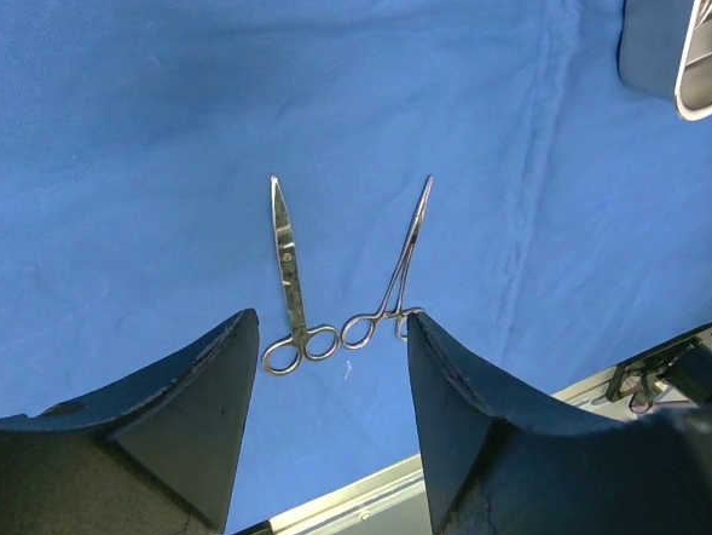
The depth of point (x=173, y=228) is 9 in.
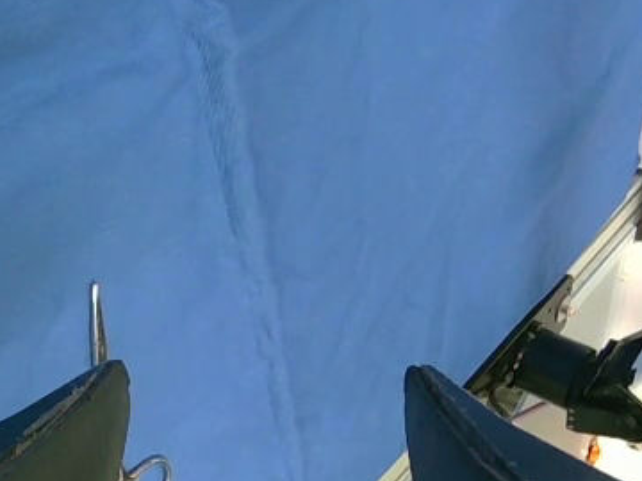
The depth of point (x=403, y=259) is 17 in.
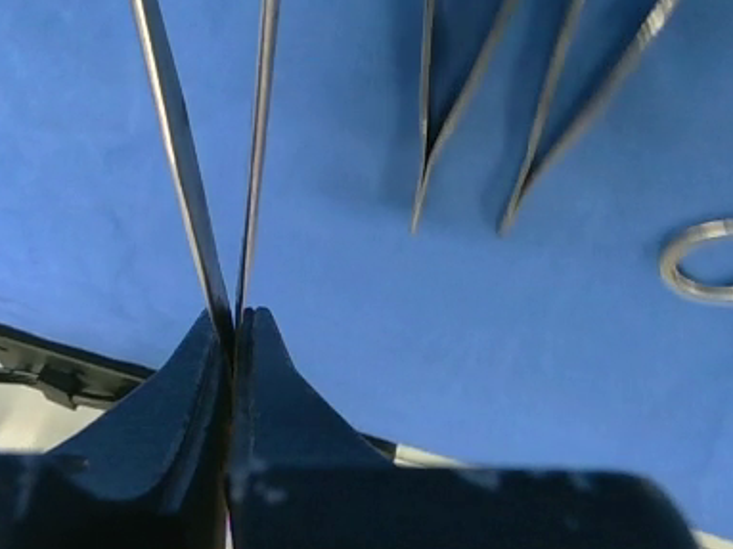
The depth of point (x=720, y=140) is 6 in.
